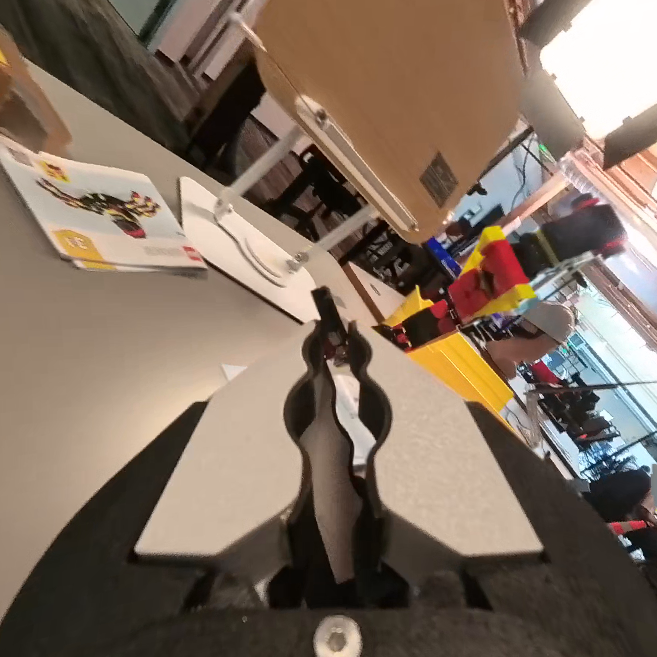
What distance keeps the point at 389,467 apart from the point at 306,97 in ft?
1.25

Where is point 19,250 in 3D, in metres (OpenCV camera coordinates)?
(-0.175, -0.043, 0.244)

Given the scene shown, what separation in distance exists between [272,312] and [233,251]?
8.4 centimetres

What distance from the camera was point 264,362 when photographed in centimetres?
11.1

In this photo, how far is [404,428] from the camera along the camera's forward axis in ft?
0.28

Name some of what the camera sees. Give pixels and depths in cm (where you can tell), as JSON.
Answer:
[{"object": "yellow box", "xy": [460, 364]}, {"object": "closed instruction booklet", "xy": [99, 217], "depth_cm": 31.7}]

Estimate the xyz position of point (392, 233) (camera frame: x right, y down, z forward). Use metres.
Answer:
(0.773, -1.076, 4.866)

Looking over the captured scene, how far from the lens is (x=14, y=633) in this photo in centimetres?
5.2

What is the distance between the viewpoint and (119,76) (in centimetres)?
266.5

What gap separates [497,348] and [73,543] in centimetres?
201.5

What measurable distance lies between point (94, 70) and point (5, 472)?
2.91 m

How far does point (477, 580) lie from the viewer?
5.7 centimetres

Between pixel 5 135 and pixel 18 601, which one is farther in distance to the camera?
pixel 5 135

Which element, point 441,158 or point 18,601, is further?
point 441,158

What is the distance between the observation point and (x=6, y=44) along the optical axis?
1.153 ft

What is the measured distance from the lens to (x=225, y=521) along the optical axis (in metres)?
0.07

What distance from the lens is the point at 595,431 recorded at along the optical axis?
4.19m
